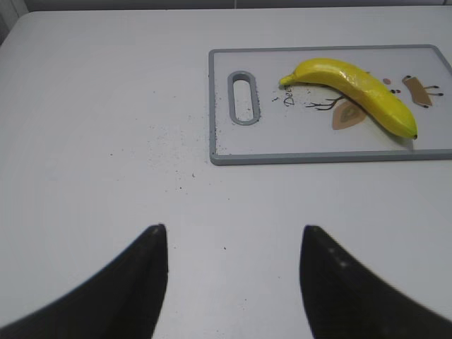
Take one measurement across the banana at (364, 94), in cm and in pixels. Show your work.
Physical size ≈ 16.0 cm
Edge pixels: (297, 66), (413, 116)
Apparent size = √((413 - 297)² + (116 - 66)²) = 126 px
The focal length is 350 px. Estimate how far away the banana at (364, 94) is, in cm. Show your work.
Distance from the camera = focal length × physical size / apparent size = 350 × 16.0 / 126 = 44.4 cm
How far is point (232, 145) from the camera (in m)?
0.432
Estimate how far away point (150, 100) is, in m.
0.493
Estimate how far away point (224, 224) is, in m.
0.367
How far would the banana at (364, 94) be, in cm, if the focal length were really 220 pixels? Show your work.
Distance from the camera = focal length × physical size / apparent size = 220 × 16.0 / 126 = 27.9 cm
